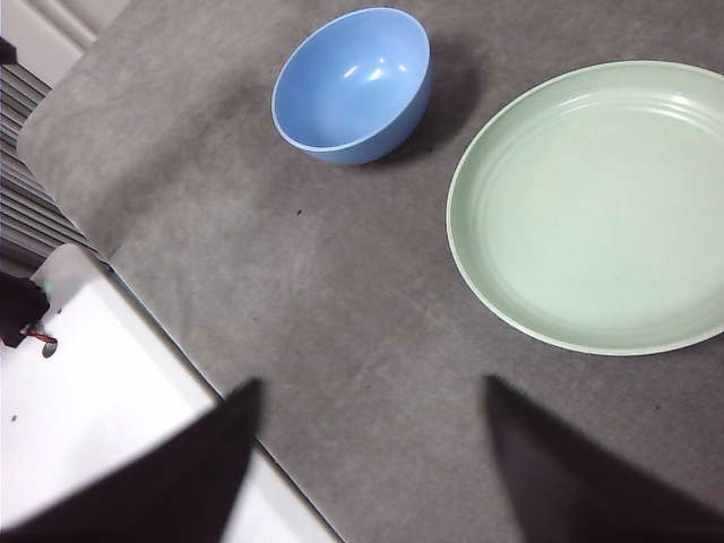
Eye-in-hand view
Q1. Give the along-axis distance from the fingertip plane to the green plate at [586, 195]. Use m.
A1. Around 0.230 m forward.

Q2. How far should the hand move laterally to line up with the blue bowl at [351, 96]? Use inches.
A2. Probably 0.7 in left.

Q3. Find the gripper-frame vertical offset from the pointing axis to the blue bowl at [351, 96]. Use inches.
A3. It's 2.0 in up in the gripper's frame.

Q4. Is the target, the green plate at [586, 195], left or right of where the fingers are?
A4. From what I can see, right.

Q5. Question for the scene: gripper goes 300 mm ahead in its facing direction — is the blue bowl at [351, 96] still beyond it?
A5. yep

